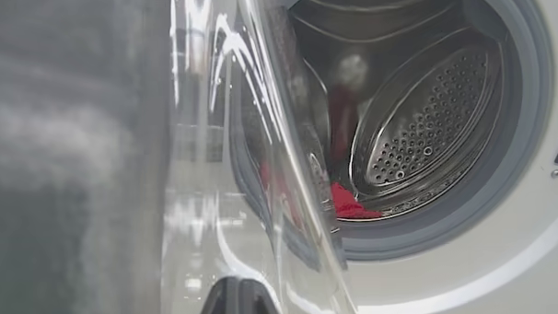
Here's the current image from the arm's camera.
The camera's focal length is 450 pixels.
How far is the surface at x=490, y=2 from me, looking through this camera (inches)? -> 18.1 in
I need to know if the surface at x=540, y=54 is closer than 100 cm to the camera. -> yes
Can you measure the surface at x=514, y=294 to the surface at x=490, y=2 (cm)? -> 31.9 cm
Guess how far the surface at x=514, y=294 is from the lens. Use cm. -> 53.0 cm
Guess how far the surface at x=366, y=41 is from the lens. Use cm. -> 53.5 cm
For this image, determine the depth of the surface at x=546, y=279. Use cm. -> 51.7 cm
